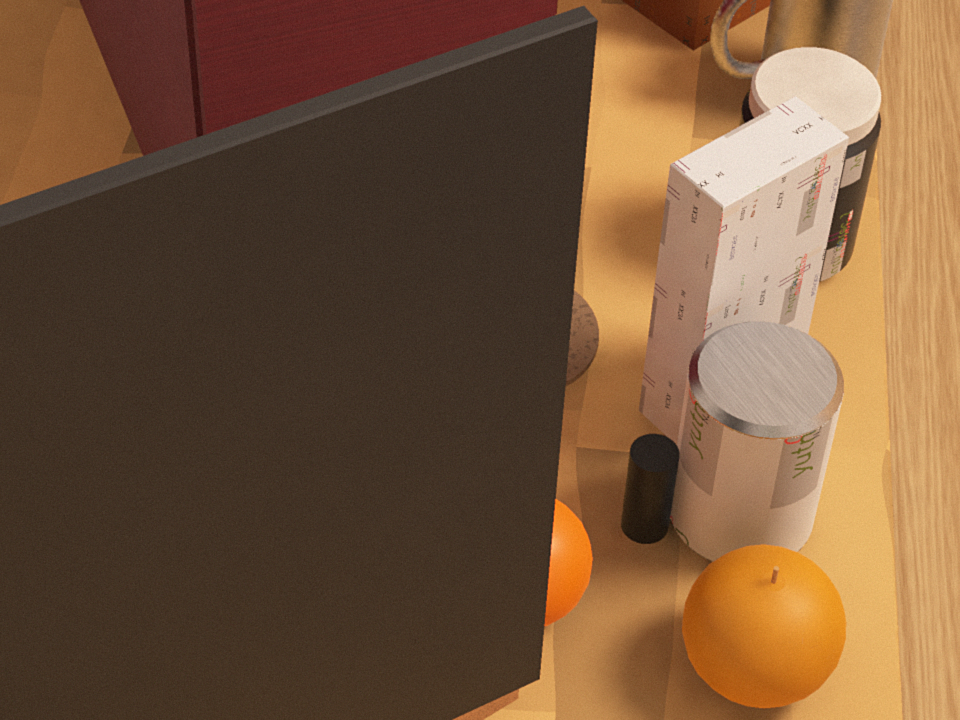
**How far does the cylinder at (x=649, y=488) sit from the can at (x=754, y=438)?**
Approx. 0.075 m.

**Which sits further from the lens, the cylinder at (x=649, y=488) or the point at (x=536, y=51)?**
The cylinder at (x=649, y=488).

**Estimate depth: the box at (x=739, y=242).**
Approx. 1.037 m.

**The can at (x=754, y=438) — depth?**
Approx. 1.012 m.

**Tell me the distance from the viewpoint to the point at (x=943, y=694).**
Approx. 2.066 m.

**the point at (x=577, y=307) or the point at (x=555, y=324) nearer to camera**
The point at (x=555, y=324).

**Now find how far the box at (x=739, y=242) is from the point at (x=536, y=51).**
Approx. 0.404 m.

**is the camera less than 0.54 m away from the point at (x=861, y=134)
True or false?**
False.

